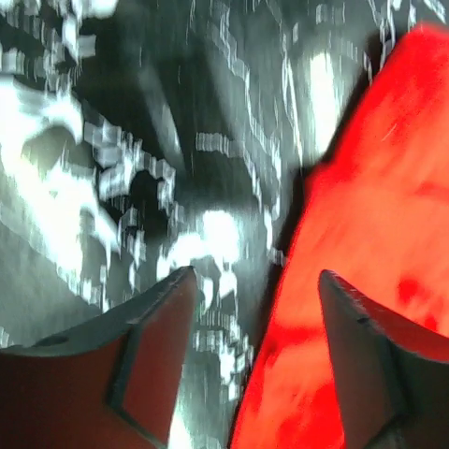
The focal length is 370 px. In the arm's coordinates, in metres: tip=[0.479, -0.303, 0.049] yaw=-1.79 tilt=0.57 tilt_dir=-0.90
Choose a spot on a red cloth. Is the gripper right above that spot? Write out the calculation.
Red cloth: pixel (433, 205)
Where the gripper would land: (233, 243)
Error right in the image ≈ 0.118 m
Error up in the image ≈ 0.005 m
Image right, in the arm's axes = (cos(yaw), sin(yaw)) = (cos(-1.79), sin(-1.79)) = (-0.217, -0.976)
Image up, in the arm's axes = (-sin(yaw), cos(yaw)) = (0.976, -0.217)
Move = error right * image right + error up * image up = 0.118 * (-0.217, -0.976) + 0.005 * (0.976, -0.217) = (-0.021, -0.116) m
Goal = tip + move = (0.479, -0.303) + (-0.021, -0.116) = (0.458, -0.419) m
Length of the move = sqrt((-0.021)^2 + (-0.116)^2) = 0.118 m
Lined up (within 0.02 m)? 0.118 >= 0.02, so no
